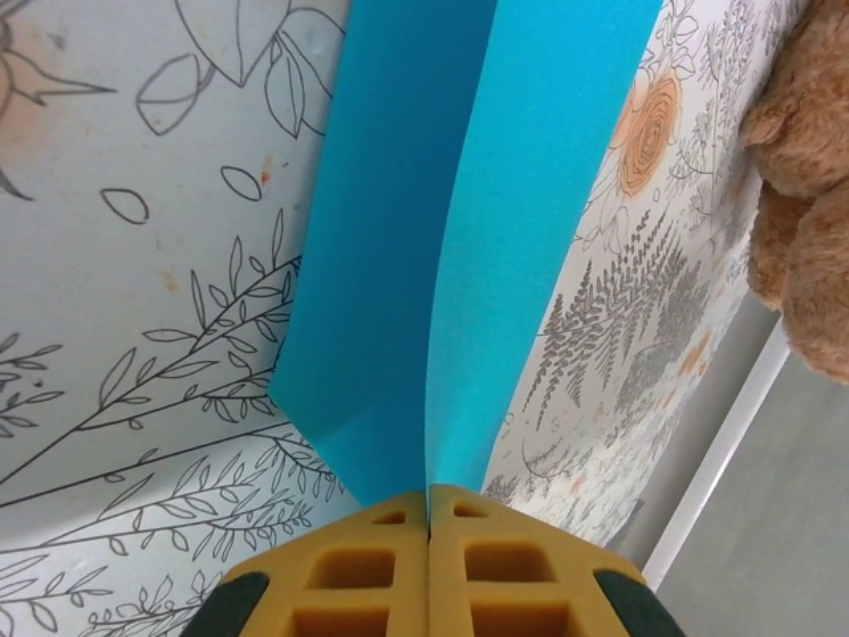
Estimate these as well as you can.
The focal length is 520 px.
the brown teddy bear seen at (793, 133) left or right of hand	right
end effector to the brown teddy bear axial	18 cm
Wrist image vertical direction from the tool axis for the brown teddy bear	up
